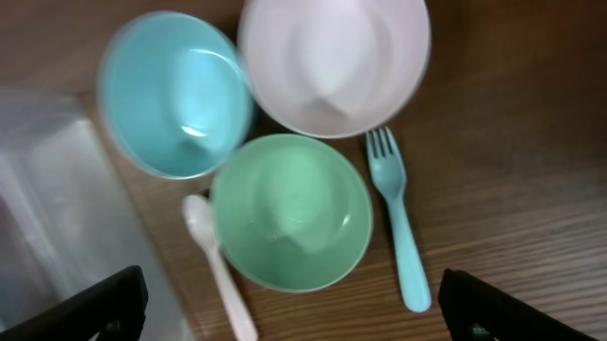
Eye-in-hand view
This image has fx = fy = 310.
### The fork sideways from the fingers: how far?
69 mm right

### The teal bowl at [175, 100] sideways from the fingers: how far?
114 mm left

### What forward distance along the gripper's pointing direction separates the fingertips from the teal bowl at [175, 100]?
204 mm

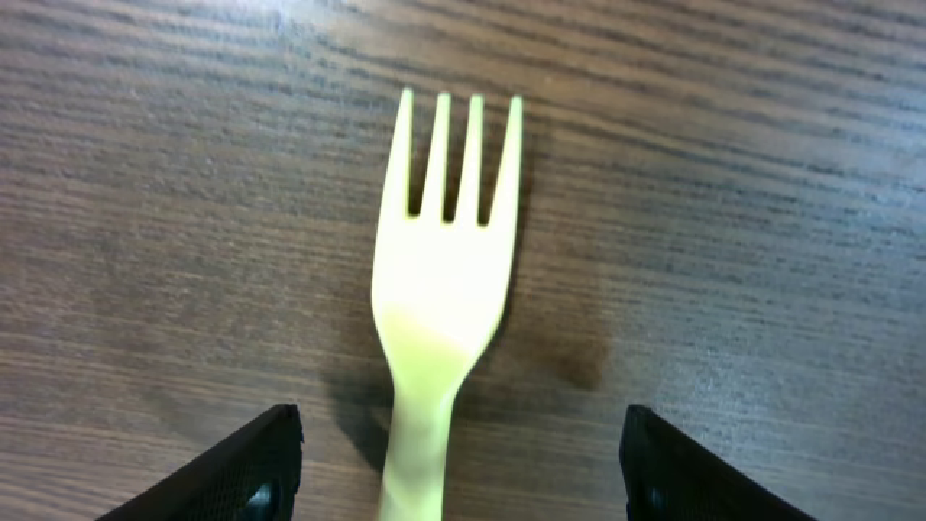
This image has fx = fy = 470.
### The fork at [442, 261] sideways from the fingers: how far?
3 mm left

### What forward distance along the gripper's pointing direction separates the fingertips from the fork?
8 mm

